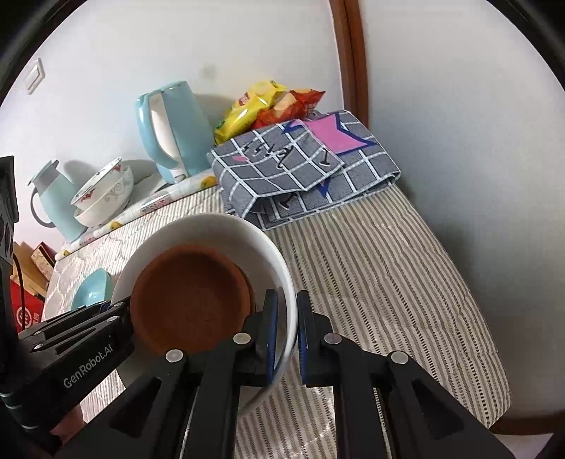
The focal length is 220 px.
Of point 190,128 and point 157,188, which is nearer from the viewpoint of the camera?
point 190,128

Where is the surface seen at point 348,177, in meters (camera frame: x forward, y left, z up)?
(0.303, -0.090, 0.093)

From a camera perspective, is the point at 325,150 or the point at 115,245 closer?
the point at 325,150

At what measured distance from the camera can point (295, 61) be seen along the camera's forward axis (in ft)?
1.297

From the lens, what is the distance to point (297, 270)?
252 mm

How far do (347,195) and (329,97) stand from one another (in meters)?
0.374

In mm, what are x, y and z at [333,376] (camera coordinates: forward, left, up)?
(64, -16, -47)

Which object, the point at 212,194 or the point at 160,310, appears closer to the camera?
the point at 160,310

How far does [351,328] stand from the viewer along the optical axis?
0.198 m

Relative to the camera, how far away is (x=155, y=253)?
12.9cm

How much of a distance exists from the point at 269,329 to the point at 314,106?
1.402 feet

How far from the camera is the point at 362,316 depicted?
204 millimetres

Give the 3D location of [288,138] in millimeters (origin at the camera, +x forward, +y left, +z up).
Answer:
(324, -3, 164)

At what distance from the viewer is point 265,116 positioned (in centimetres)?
36.6

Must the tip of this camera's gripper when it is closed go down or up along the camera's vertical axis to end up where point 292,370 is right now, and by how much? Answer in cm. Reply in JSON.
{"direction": "down", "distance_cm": 8.8}

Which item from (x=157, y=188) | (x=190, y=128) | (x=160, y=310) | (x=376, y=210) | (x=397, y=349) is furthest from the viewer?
(x=157, y=188)

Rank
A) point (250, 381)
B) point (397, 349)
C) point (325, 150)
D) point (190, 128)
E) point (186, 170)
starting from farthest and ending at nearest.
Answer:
1. point (186, 170)
2. point (190, 128)
3. point (325, 150)
4. point (397, 349)
5. point (250, 381)

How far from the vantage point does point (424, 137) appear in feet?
1.063

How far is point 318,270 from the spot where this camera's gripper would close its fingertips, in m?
0.121

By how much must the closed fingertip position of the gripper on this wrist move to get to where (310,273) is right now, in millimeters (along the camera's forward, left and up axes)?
(116, -25, -1)

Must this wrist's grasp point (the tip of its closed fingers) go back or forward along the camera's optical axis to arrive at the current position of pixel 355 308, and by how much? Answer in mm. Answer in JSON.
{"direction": "forward", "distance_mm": 82}

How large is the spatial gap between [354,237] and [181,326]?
0.722 ft

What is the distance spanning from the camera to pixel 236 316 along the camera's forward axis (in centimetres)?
11.3

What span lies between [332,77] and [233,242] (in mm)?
549

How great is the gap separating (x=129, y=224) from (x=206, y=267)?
38.6 centimetres

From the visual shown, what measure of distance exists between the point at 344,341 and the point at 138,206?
44.8 centimetres

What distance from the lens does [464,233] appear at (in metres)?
0.301
